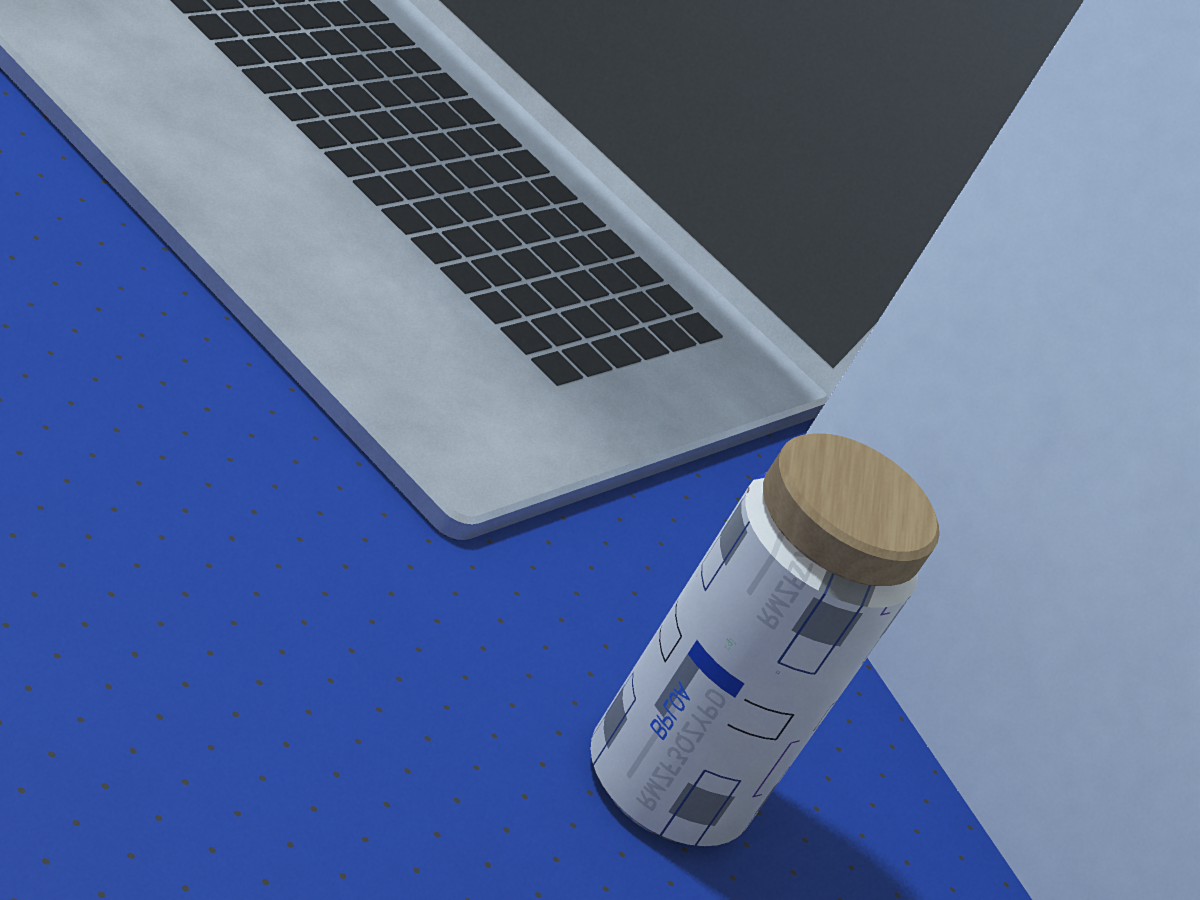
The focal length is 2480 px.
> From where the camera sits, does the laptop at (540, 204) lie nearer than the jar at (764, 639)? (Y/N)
N
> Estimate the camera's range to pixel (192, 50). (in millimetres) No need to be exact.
1050
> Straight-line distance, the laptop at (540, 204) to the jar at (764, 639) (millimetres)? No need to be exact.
359
